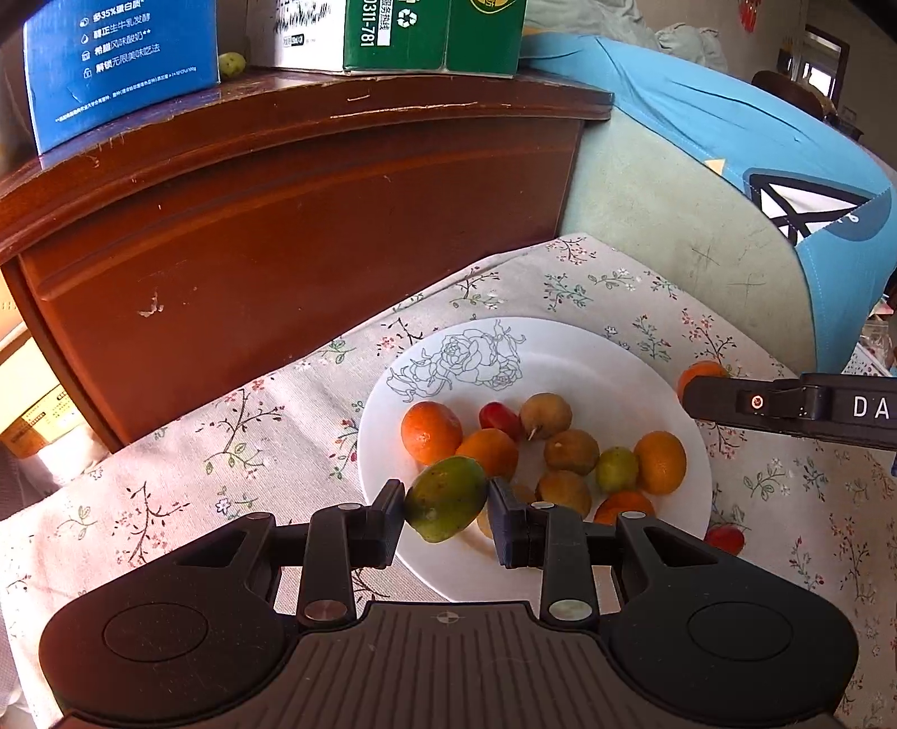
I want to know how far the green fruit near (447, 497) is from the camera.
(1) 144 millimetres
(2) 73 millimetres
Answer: 1
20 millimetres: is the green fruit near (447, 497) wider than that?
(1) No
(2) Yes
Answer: 2
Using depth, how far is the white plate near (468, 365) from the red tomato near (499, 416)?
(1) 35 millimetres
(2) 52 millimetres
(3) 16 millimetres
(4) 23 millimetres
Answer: 2
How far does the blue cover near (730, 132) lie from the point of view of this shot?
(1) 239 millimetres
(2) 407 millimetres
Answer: 1
